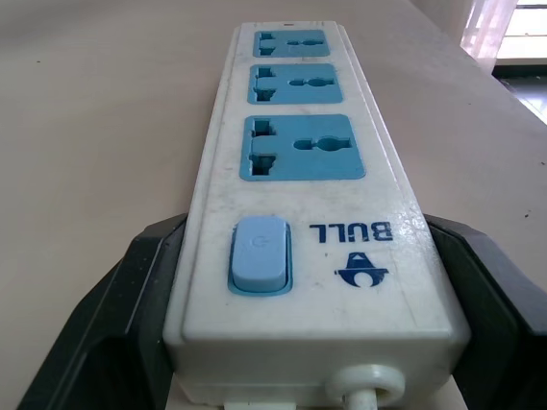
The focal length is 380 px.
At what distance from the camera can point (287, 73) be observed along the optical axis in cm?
15.1

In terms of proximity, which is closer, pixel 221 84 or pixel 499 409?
pixel 499 409

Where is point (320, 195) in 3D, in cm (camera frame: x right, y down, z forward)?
(1.2, -0.2, 9.5)

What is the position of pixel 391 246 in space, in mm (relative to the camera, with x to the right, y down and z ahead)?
(25, 9, 82)

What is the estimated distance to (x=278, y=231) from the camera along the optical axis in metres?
0.081

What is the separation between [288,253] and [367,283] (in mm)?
17

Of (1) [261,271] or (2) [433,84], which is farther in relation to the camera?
(2) [433,84]

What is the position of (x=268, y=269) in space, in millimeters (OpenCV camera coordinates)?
(-1, 13, 74)

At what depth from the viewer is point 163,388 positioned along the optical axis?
70 mm

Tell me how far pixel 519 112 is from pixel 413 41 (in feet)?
0.328

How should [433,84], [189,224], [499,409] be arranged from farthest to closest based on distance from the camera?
[433,84], [189,224], [499,409]

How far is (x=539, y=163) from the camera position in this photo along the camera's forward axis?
0.530 feet

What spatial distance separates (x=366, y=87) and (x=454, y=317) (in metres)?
0.097

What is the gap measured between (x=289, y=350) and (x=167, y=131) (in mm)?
135

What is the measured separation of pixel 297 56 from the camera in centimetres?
16.6

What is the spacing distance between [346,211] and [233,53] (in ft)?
0.380

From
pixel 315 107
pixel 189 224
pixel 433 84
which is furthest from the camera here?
pixel 433 84

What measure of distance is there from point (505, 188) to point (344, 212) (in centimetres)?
9.6

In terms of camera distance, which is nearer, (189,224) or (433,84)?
(189,224)

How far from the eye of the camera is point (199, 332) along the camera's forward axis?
68 millimetres

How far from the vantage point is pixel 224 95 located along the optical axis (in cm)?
14.3

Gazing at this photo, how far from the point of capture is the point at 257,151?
0.111 metres

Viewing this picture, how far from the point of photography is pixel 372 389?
73mm
